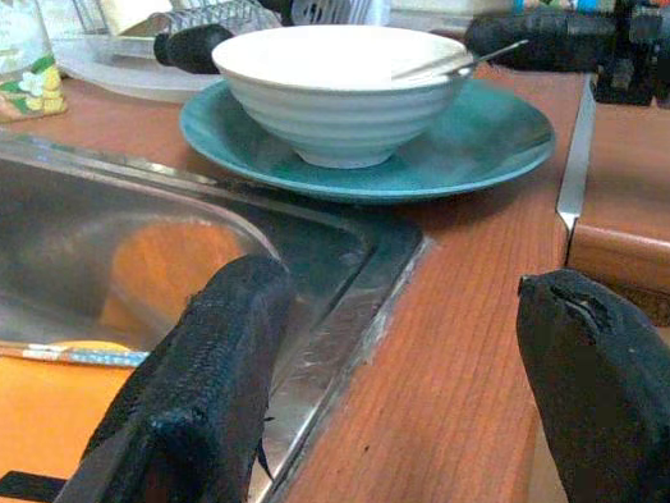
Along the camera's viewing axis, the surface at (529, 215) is 301 mm out.
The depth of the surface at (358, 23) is 663 mm.
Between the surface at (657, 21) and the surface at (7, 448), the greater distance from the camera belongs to the surface at (7, 448).
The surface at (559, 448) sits 83 mm from the camera.
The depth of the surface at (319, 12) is 588 mm.
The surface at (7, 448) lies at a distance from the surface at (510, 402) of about 308 mm.
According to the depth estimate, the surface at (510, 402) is 189 mm from the camera.
